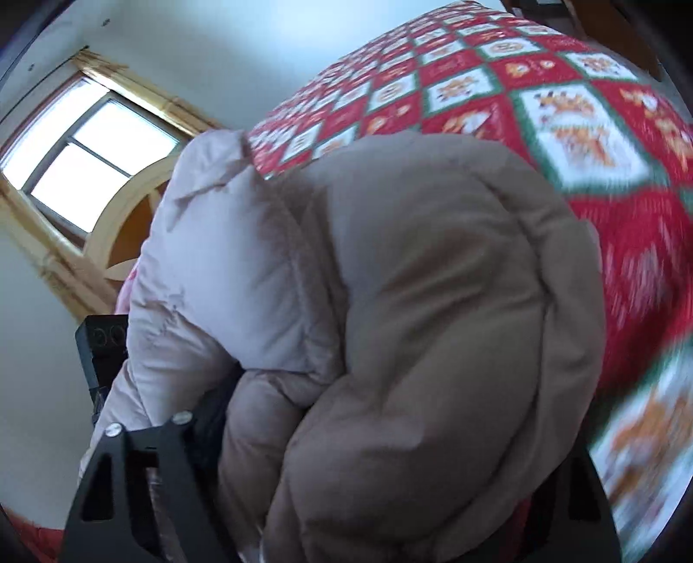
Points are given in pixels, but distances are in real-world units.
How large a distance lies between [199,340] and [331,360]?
52 mm

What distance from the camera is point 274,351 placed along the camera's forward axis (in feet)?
0.286

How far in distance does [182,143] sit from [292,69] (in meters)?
1.019

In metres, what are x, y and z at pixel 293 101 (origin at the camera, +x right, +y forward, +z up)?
(-0.202, 0.950, 0.874)

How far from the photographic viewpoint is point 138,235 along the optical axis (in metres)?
1.241

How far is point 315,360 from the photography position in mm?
85

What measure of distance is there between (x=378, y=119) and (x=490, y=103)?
156 millimetres

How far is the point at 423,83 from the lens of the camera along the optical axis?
258mm

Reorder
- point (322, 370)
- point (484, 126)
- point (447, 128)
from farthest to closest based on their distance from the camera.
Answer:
point (447, 128) → point (484, 126) → point (322, 370)

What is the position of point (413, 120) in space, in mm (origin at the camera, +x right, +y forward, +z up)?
(80, 230, 187)

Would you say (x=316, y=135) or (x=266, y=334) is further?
(x=316, y=135)

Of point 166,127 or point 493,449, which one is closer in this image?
point 493,449

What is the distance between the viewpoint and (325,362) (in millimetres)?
84

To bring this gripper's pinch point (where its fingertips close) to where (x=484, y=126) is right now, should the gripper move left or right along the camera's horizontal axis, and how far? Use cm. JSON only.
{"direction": "right", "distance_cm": 11.6}

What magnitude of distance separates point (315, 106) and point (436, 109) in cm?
49.9

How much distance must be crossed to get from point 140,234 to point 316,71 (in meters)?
1.725

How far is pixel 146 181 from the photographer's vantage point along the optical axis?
1.251 meters

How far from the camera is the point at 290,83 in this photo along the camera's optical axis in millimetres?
1617

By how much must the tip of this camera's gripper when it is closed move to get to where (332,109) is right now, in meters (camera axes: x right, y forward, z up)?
(-0.012, 0.312, 0.412)

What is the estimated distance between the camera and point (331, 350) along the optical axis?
8.5cm

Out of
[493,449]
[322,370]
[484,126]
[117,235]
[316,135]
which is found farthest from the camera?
[117,235]

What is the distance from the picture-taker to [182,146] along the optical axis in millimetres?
1460

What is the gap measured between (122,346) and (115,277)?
1124mm

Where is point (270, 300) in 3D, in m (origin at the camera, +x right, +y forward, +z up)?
(-0.022, 0.085, -0.001)

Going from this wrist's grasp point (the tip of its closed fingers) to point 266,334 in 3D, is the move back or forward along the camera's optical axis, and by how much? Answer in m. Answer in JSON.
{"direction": "back", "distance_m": 0.042}

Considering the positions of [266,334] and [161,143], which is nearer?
[266,334]

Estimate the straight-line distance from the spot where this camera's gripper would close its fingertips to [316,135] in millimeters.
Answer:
440
